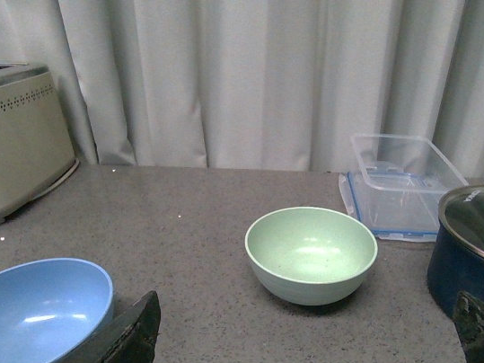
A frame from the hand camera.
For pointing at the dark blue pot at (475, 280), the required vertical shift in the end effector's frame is down.
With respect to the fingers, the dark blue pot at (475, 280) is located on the right.
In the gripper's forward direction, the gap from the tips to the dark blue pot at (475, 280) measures 16.9 centimeters.
